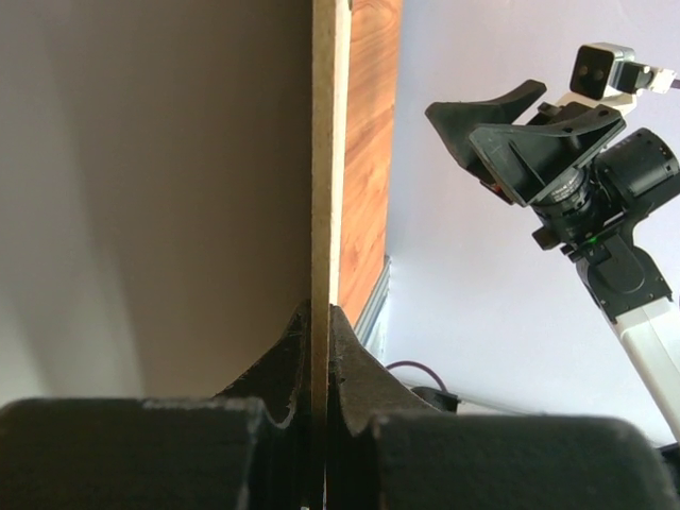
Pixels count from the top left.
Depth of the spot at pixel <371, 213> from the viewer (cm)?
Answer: Its depth is about 59.7 cm.
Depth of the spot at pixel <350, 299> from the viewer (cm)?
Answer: Its depth is about 57.1 cm.
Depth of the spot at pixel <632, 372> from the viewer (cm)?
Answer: Its depth is about 78.0 cm.
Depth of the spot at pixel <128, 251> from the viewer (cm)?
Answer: Its depth is about 18.3 cm.
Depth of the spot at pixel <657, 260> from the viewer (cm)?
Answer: Its depth is about 67.3 cm.
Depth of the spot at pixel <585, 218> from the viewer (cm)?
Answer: Its depth is about 42.7 cm.
